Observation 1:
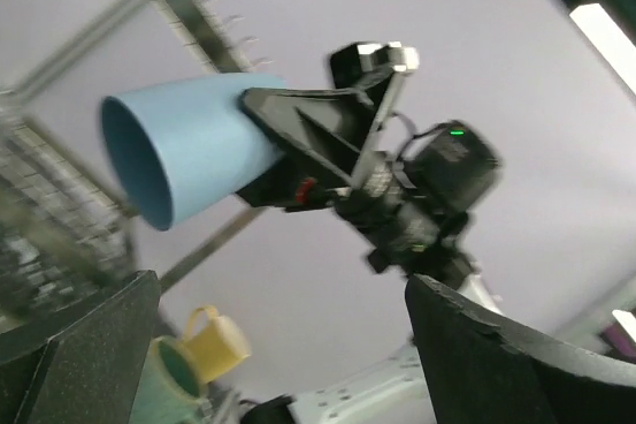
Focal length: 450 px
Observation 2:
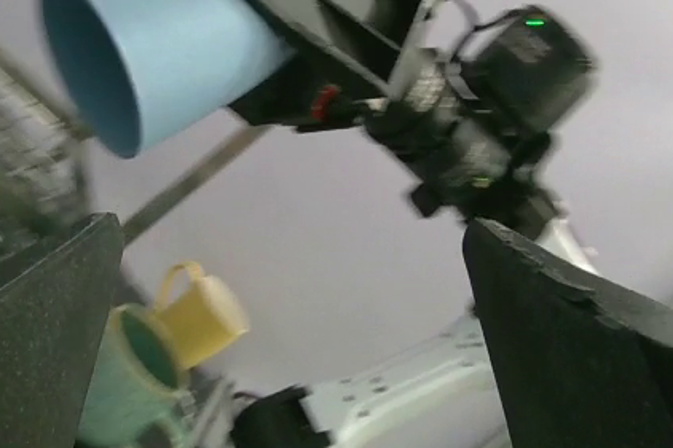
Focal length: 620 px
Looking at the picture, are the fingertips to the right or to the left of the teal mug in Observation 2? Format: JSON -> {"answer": "right"}
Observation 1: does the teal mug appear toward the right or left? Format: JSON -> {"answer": "left"}
